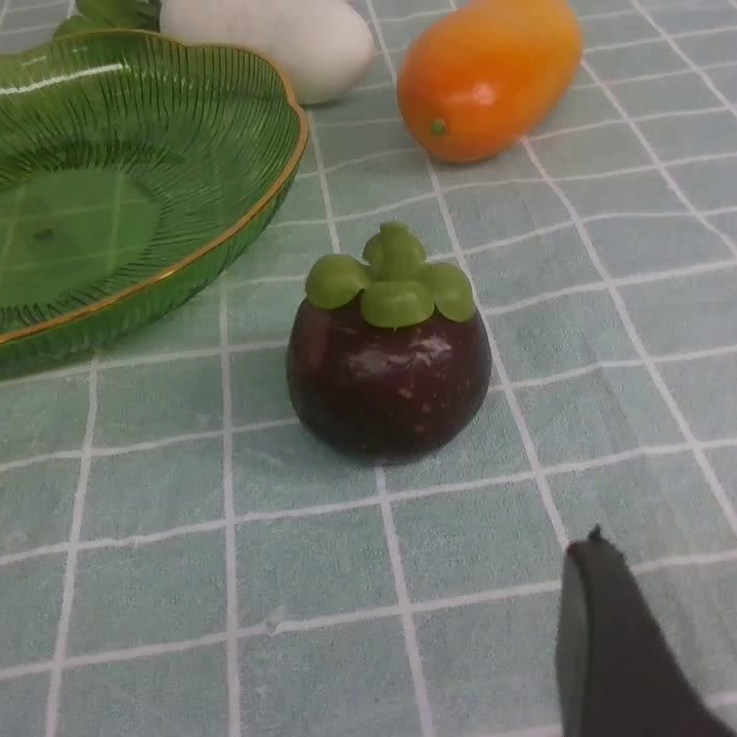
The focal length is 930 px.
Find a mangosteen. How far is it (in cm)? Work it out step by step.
Location: (388, 370)
Edges: (355, 258), (416, 455)
Apparent size = √((416 - 355)² + (455 - 258)²) = 206 px
Real size ≈ 6.1 cm
Distance = focal length · real size / apparent size = 930 · 6.1 / 206 = 27.5 cm
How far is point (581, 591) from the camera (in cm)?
9.8
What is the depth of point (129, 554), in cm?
28.0
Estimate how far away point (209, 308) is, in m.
0.363
